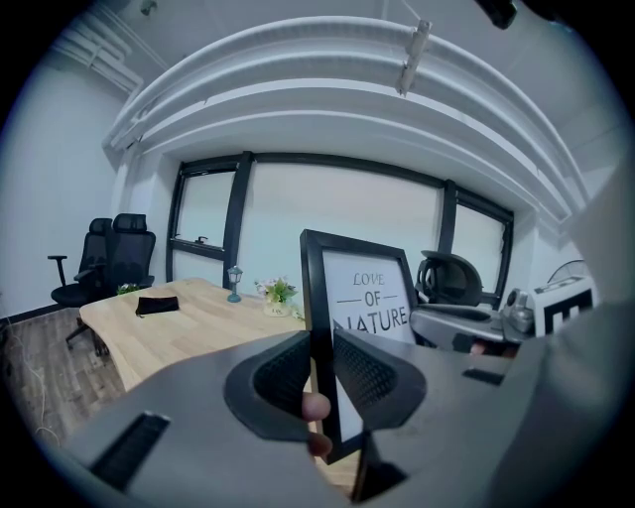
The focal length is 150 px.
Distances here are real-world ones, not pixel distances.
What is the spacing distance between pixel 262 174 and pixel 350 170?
2.386 ft

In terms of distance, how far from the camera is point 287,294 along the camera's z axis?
2.086 feet

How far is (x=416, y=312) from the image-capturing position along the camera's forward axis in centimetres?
14.3

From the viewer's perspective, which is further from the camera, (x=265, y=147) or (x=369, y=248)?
(x=265, y=147)

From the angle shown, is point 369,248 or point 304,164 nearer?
point 369,248

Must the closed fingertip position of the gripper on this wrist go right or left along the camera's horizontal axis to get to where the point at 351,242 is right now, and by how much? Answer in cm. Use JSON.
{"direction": "right", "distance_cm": 2.3}

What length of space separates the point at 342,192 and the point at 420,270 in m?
0.810

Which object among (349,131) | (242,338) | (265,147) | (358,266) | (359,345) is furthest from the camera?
(265,147)

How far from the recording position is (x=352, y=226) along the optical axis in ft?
3.541

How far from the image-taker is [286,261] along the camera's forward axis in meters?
1.146

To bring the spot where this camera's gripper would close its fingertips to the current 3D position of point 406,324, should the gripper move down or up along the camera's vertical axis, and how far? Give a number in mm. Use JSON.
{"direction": "down", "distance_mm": 26}

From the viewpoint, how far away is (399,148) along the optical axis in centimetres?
74.4

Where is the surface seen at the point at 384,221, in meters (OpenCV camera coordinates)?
(0.480, -0.250, 1.052)

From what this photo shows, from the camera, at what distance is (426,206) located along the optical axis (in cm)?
100.4

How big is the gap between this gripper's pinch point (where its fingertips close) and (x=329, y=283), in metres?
0.034

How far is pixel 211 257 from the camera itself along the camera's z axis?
3.804ft

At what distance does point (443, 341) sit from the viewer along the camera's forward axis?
101mm

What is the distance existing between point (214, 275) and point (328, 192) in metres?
1.235

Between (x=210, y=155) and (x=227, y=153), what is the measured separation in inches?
8.03

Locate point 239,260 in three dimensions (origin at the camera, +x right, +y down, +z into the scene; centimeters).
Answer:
(-69.5, 4.8, 119.1)

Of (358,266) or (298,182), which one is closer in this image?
(358,266)

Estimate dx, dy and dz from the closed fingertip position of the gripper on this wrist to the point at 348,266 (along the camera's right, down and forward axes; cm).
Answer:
(1.9, -4.3, 2.9)

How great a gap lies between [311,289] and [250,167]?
137.8cm

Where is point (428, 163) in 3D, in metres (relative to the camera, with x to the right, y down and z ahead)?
(0.730, -0.624, 0.786)

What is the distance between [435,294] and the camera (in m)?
0.426

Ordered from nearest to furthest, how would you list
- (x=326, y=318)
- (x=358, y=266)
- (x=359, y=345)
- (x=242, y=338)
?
1. (x=359, y=345)
2. (x=326, y=318)
3. (x=358, y=266)
4. (x=242, y=338)

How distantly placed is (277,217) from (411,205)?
105.3cm
